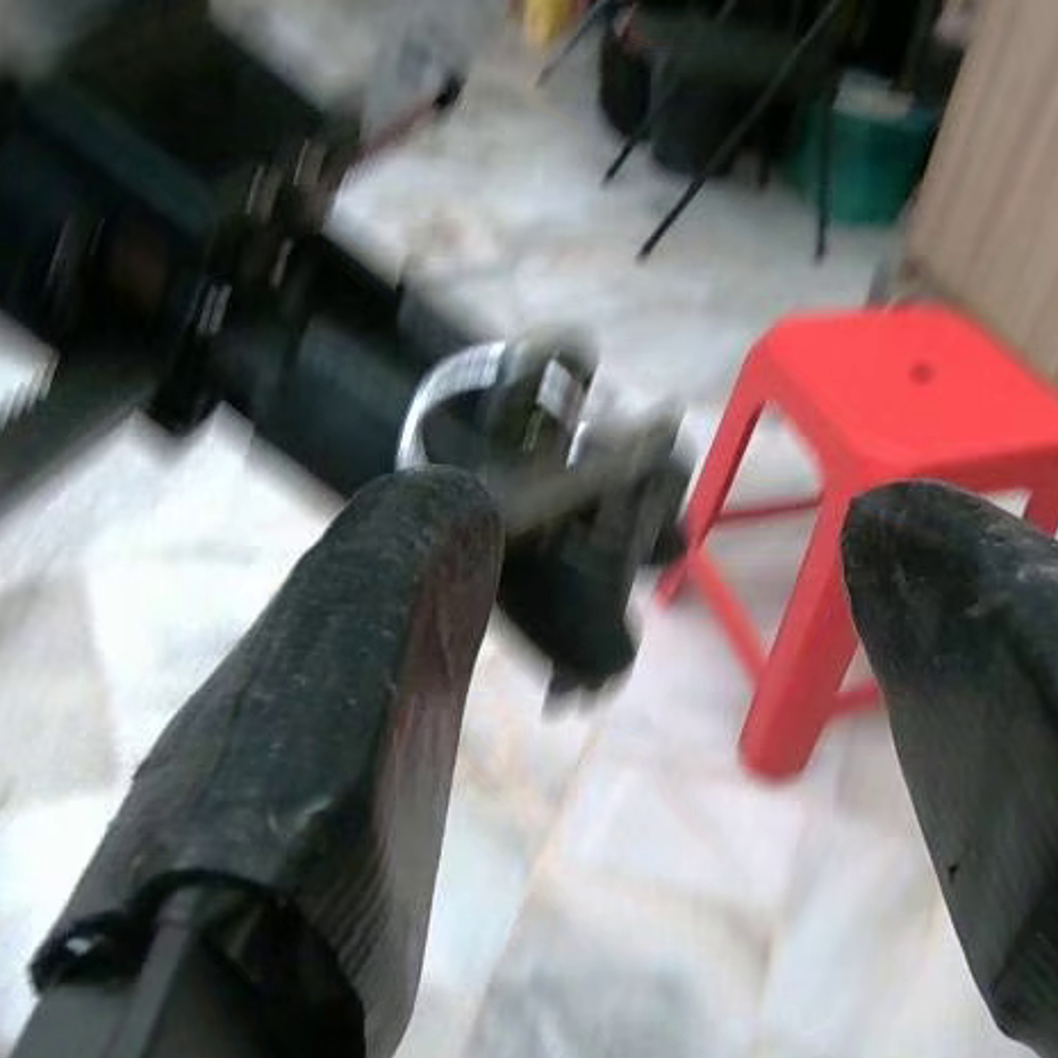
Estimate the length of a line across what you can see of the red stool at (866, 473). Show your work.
True span ≈ 42.1 cm
Endpoints: (719, 615), (1000, 345)
Apparent span = √((1000 - 719)² + (615 - 345)²) = 390 px
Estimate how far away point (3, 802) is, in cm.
89.0
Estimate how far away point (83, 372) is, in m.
0.123
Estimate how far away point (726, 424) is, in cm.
101.9
